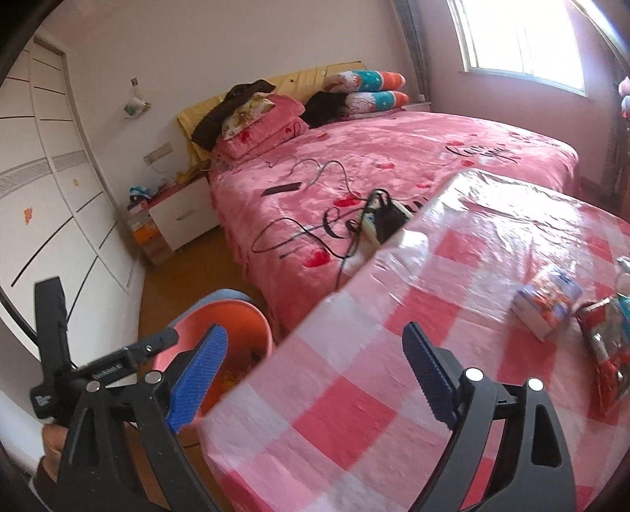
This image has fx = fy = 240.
> What's the range from the camera to the pink checked tablecloth @ (354, 410)?
Approximately 0.153 metres.
> What's the range from the camera to point (284, 210)?
Approximately 0.668 metres.
> What's the range from the camera to point (170, 204)?
Approximately 1.493 metres.
> What's the range from the camera to point (349, 153)?
Approximately 0.975 metres.
